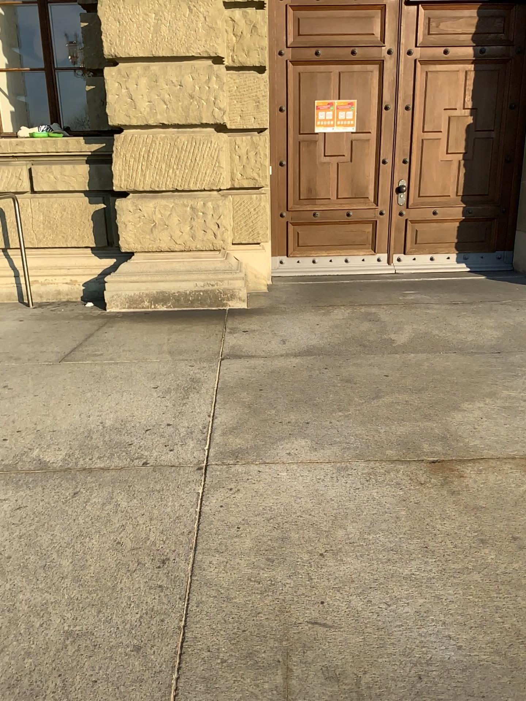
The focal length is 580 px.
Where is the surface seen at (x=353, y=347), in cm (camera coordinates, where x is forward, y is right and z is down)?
(392, 62, 3)

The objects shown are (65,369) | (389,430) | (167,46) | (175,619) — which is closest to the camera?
(175,619)

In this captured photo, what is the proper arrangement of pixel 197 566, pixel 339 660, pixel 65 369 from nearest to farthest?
pixel 339 660
pixel 197 566
pixel 65 369

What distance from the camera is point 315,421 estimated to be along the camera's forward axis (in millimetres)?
2793

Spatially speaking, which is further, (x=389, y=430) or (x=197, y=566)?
(x=389, y=430)

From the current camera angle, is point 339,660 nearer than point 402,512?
Yes

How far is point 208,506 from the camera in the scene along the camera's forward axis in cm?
211

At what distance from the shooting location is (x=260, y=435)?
8.71 feet

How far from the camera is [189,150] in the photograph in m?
4.81

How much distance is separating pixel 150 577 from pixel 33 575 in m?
0.37

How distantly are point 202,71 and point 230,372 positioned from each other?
8.78 ft

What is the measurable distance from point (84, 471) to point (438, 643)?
4.93 ft

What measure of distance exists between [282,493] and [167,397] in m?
1.13

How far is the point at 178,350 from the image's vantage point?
3883 mm

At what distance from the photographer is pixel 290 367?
11.6 ft

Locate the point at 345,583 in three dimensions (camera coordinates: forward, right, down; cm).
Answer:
(171, 24, 71)

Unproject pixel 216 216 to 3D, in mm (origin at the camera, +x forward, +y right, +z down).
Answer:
(4965, -387, -1079)

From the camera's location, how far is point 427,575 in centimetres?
174

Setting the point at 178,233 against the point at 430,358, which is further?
the point at 178,233

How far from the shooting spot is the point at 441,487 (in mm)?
2211

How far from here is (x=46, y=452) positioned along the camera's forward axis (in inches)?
101

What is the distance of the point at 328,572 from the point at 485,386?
5.95ft

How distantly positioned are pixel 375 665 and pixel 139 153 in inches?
170
